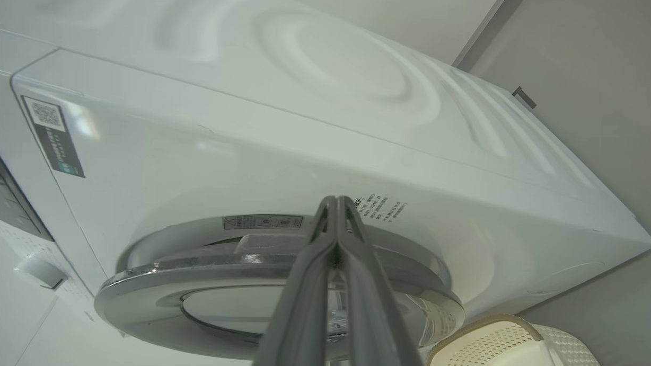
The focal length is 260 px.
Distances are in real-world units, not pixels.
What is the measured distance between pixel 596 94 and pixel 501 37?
241 mm

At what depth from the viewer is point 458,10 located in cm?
56.6

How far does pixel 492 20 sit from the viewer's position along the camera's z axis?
0.584 meters

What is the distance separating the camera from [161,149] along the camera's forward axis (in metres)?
0.166

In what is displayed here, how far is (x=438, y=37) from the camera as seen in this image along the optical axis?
61.1 centimetres

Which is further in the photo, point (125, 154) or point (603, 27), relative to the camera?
point (603, 27)

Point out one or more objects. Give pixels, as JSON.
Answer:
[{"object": "door", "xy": [200, 266]}]

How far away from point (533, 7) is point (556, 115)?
9.83 inches

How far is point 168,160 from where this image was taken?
17.3 cm

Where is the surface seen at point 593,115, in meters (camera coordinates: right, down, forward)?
(0.523, -0.131, 0.483)

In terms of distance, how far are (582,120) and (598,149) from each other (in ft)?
0.258

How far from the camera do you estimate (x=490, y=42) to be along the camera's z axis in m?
0.617

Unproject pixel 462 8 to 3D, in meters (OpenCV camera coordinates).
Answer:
(0.306, -0.390, 0.563)

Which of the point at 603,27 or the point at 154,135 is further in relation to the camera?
the point at 603,27

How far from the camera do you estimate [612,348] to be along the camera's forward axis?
358 mm

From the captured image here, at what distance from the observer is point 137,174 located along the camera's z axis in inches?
7.13

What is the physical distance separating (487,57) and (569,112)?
23.0 centimetres
